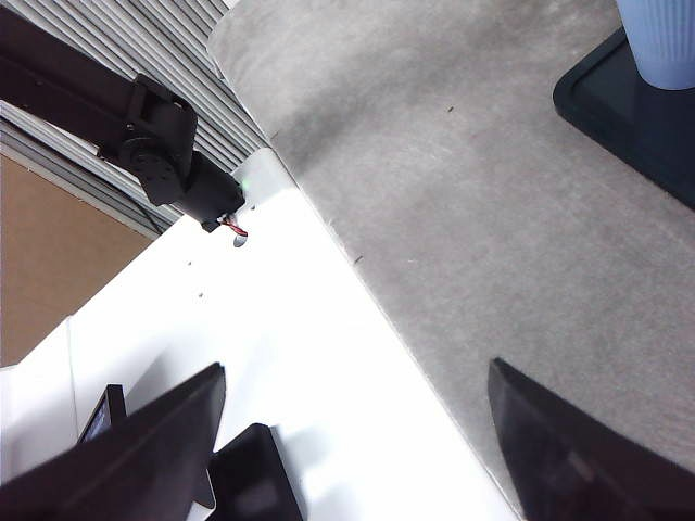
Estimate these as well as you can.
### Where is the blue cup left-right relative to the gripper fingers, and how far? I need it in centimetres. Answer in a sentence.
The left/right displacement of the blue cup relative to the tool tip is 17.5 cm to the right.

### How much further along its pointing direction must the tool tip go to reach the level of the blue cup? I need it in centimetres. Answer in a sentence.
Projected onto the approach axis, the distance from the fingertips to the blue cup comes to 20.7 cm.

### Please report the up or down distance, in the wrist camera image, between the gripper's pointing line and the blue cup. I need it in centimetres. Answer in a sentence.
The gripper's vertical error to the blue cup, expressed in its own frame, is 9.5 cm up.

